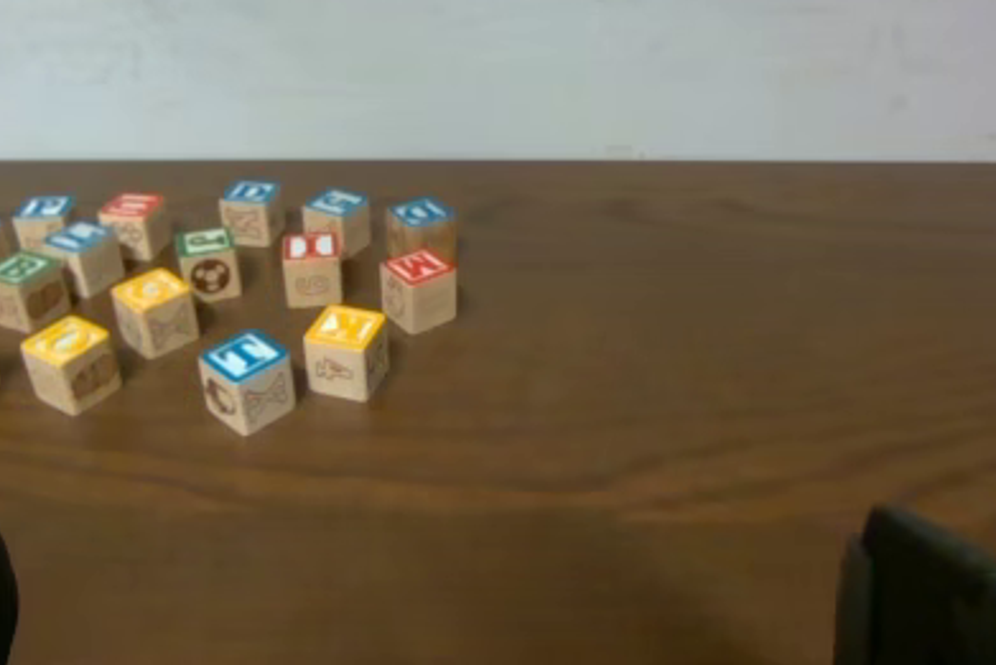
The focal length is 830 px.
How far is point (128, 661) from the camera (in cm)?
27.0
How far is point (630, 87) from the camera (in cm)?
58.2
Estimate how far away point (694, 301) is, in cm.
44.5
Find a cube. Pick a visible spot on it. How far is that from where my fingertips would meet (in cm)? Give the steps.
Where the fingertips would meet: at (418, 597), depth ≈ 9.5 cm
Cube: at (250, 396), depth ≈ 35.3 cm
Forward = object depth - fingertip depth = 35.3 - 9.5 = 25.8 cm
Right of the fingertips ≈ -7.2 cm
Down from the fingertips ≈ 0.9 cm
Total distance = sqrt(forward^2 + right^2 + down^2) = sqrt(25.8^2 + (-7.2)^2 + 0.9^2) = 26.8 cm
